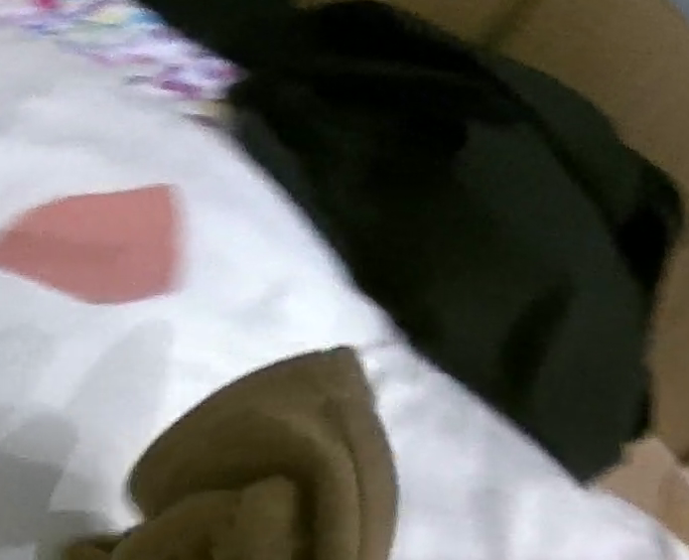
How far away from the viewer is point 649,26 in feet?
1.32

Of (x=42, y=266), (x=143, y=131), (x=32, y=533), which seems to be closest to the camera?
(x=32, y=533)

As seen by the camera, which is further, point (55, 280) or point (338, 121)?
point (338, 121)

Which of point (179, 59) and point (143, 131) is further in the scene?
point (179, 59)

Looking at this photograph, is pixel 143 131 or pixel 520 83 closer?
pixel 143 131

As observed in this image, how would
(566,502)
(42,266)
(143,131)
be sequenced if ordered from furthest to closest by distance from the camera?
(566,502), (143,131), (42,266)

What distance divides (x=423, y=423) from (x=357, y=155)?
143mm

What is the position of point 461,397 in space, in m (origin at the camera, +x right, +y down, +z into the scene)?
(0.063, 0.062, 0.389)

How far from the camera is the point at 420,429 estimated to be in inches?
14.31

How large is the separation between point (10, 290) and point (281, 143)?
7.15 inches

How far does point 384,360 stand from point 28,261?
0.19 metres

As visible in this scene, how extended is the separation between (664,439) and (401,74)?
0.33 meters

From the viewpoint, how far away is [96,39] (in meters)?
0.38

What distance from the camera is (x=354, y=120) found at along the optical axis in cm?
38.5

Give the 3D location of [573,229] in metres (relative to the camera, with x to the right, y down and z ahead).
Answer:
(0.123, -0.031, 0.383)

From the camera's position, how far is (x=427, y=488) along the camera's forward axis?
343 mm

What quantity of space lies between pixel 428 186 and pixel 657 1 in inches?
7.78

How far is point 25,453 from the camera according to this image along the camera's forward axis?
0.780 ft

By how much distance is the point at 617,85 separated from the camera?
0.43 meters

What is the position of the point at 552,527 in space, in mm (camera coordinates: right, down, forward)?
(113, 127, 363)

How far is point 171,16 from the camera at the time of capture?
43.0 centimetres

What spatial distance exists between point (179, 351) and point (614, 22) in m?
0.33

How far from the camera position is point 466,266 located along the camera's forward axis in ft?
1.22
